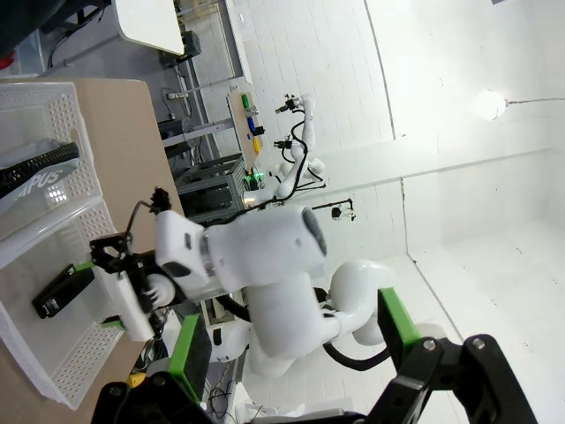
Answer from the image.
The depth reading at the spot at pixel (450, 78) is 3.17 m.
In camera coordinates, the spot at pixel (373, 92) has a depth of 3.37 m.
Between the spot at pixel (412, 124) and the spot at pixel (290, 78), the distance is 1.51 m.
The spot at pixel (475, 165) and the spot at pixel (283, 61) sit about 2.65 m from each other.
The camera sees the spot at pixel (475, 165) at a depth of 3.49 m.
